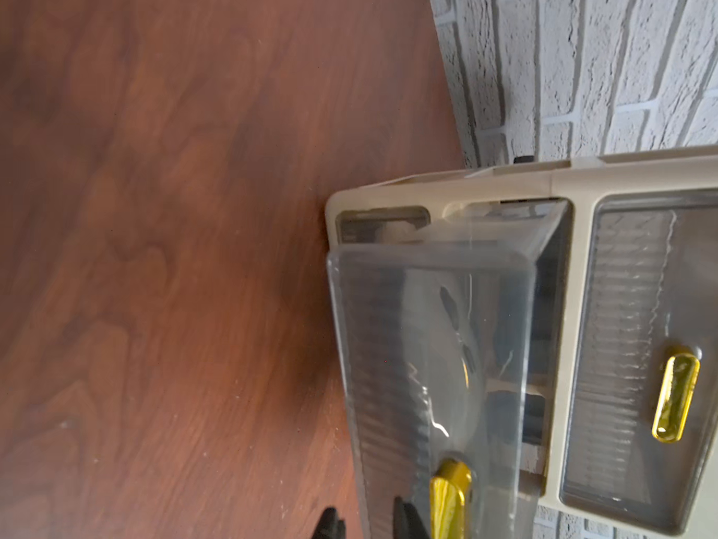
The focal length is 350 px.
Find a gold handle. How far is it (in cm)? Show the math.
Location: (681, 365)
Endpoints: (666, 442), (685, 352)
Apparent size = √((685 - 666)² + (442 - 352)²) = 92 px
Real size ≈ 4.9 cm
Depth = focal length × real size / apparent size = 350 × 4.9 / 92 = 18.6 cm
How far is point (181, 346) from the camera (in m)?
0.159
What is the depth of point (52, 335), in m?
0.118
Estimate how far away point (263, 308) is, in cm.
20.3
